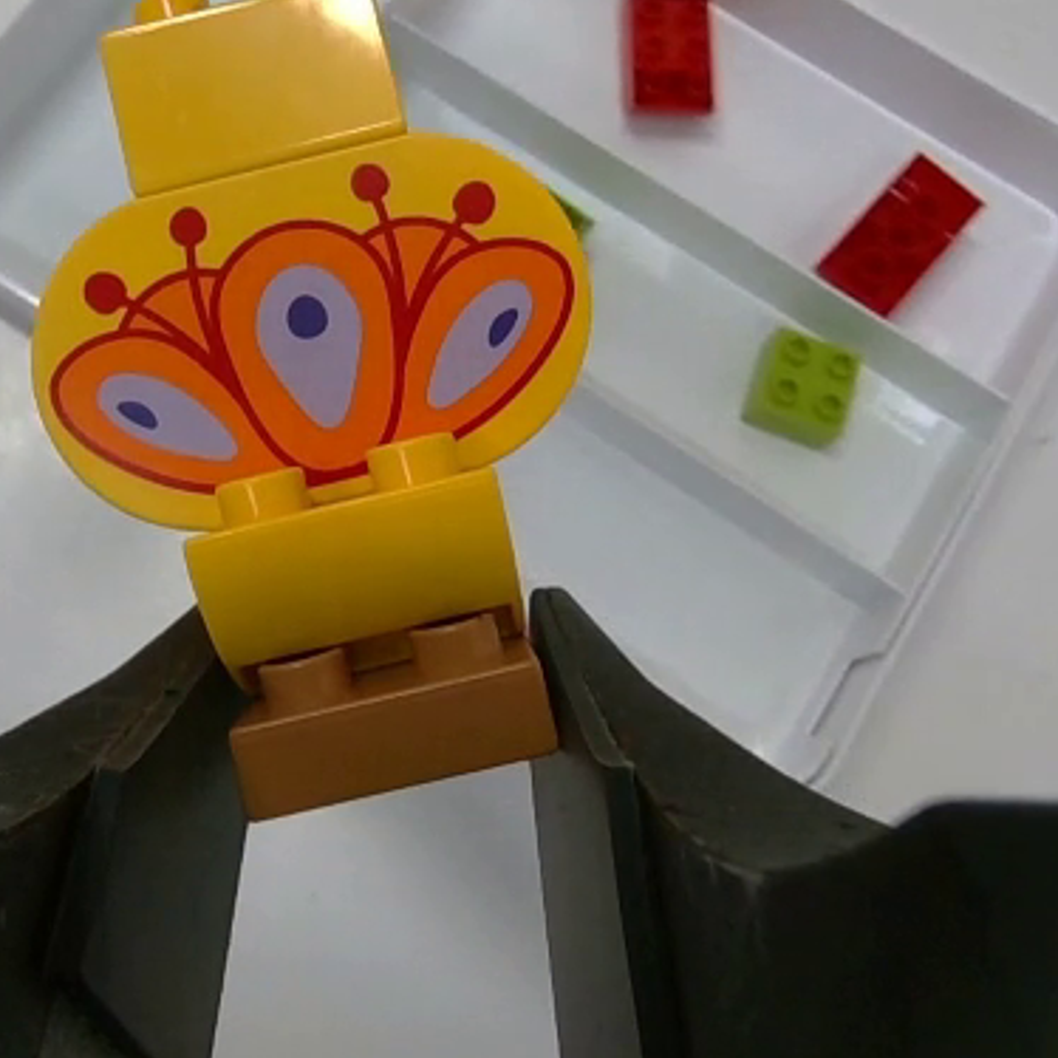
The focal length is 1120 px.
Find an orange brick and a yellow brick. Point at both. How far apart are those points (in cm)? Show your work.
Orange brick: pixel (388, 719), depth ~ 11.4 cm
Yellow brick: pixel (250, 83), depth ~ 12.4 cm
Gap in the image plane ~ 7.1 cm
Depth gap = 12.4 - 11.4 = 1.0 cm
Total distance = sqrt(gap in the image plane**2 + depth gap**2) = sqrt(7.1**2 + 1.0**2) = 7.2 cm
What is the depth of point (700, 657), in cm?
38.3
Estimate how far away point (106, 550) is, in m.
0.385
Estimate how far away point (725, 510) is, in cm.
39.5
